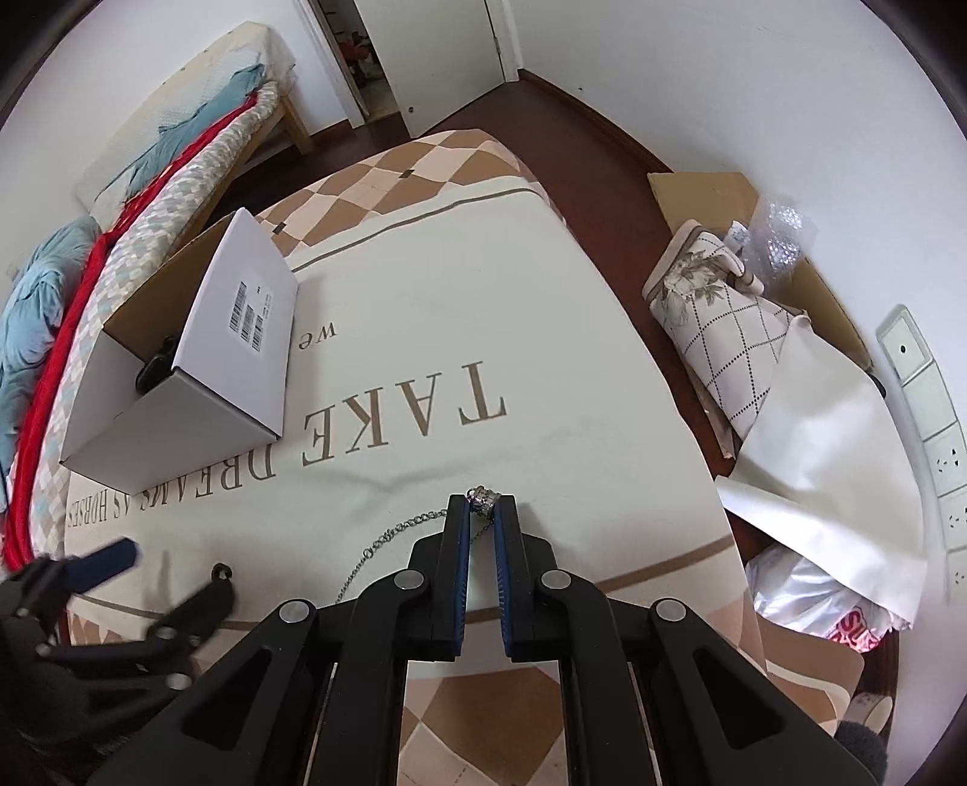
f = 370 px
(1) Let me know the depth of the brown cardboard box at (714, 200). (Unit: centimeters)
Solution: about 46.7cm
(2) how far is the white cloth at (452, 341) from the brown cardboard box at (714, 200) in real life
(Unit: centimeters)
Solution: about 60.3cm
